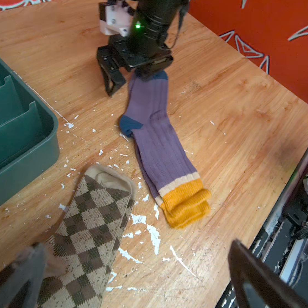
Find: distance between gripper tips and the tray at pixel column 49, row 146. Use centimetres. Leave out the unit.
19.1

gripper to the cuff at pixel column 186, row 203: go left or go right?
right

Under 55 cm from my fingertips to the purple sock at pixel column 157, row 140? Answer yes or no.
Yes

